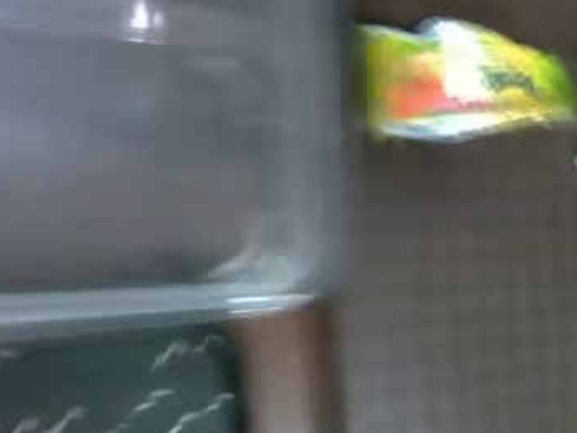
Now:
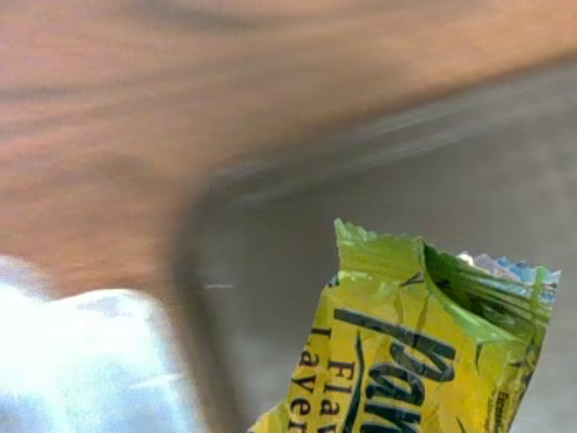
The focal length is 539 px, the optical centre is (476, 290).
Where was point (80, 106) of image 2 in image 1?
out of view
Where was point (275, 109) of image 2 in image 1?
out of view
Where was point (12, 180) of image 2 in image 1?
out of view
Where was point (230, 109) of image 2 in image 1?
out of view
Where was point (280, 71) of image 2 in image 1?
out of view
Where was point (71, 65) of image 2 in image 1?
out of view
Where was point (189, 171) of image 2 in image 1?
out of view
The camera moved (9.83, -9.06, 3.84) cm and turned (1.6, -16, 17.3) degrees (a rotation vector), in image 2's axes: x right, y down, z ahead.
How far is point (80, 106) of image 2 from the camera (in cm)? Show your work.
Same point in image 1: out of view, so can't triangulate
Depth by eye ~ 25.9 cm
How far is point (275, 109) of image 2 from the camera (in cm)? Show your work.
Same point in image 1: out of view, so can't triangulate
Depth by eye ~ 27.2 cm
